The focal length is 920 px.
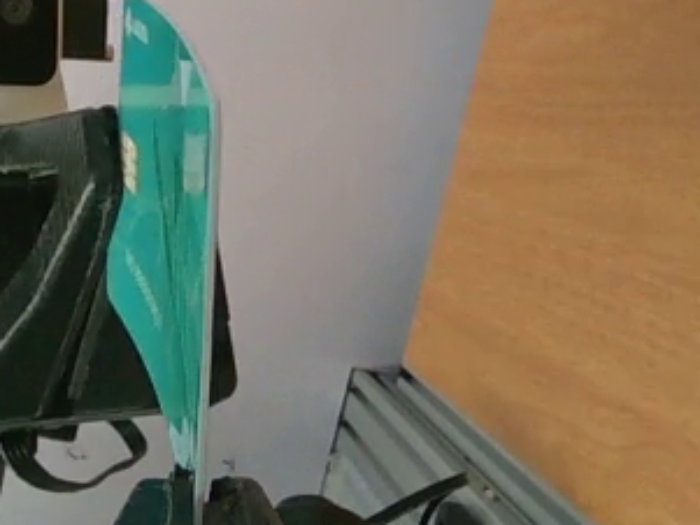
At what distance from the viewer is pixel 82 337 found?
0.569 ft

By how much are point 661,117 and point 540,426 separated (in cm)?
16.7

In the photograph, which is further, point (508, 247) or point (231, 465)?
point (231, 465)

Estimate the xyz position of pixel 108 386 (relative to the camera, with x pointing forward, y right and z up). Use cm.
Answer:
(18.9, -5.1, -2.6)

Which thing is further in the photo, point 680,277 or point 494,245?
point 494,245

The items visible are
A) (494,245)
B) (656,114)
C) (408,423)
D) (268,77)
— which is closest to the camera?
(656,114)

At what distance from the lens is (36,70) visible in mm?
224

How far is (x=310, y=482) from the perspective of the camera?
777mm

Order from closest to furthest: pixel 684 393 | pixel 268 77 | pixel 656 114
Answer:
pixel 684 393 → pixel 656 114 → pixel 268 77

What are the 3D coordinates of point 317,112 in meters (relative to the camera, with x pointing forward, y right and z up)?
(0.712, -0.026, 0.117)

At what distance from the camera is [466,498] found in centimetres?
53.5

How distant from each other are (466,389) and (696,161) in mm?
217

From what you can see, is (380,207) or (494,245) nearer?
(494,245)

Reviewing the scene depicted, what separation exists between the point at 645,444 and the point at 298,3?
0.418 meters

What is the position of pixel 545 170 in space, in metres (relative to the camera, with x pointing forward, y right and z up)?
(0.542, 0.109, 0.053)

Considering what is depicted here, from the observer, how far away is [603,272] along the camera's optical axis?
47.4 centimetres

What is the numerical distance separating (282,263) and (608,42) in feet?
1.035

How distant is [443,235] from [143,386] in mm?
482

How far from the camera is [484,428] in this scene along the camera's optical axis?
557 millimetres

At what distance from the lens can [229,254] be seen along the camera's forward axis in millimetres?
717

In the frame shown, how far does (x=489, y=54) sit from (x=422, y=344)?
20.5 cm

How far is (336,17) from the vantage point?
0.701 m

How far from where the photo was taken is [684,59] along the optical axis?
1.455 feet
